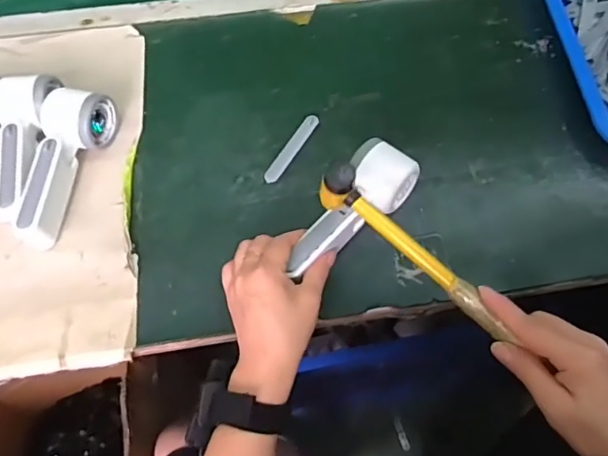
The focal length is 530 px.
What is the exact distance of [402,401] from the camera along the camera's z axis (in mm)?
1096

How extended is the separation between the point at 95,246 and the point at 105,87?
0.20 m

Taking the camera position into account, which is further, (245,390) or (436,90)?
(436,90)

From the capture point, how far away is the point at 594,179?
51.9 cm

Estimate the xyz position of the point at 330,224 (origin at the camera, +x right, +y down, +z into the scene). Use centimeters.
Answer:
(2.5, -0.4, 46.4)

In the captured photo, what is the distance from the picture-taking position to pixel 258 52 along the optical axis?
63.0 cm

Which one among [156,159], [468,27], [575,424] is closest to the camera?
[575,424]

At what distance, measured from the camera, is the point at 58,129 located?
541mm

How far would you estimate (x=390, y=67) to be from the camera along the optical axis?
597mm

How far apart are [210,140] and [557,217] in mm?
367

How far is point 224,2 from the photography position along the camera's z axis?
0.66 metres

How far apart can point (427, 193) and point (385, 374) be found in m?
0.46

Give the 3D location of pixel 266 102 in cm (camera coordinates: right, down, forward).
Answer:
(-4.2, -14.5, 59.5)

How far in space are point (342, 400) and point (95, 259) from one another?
755 mm

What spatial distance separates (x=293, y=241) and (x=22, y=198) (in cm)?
25.6

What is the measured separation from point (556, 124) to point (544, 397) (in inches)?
12.92

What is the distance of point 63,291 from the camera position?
1.636 ft

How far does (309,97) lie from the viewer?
1.941ft

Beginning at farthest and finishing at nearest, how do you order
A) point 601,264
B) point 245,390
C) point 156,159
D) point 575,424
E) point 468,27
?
point 468,27 > point 156,159 > point 601,264 > point 245,390 > point 575,424

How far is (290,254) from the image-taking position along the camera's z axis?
1.462 ft

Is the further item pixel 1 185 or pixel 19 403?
pixel 19 403

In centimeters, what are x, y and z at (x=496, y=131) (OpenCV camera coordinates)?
(21.0, -10.7, 55.8)

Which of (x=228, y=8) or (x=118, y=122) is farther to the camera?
(x=228, y=8)
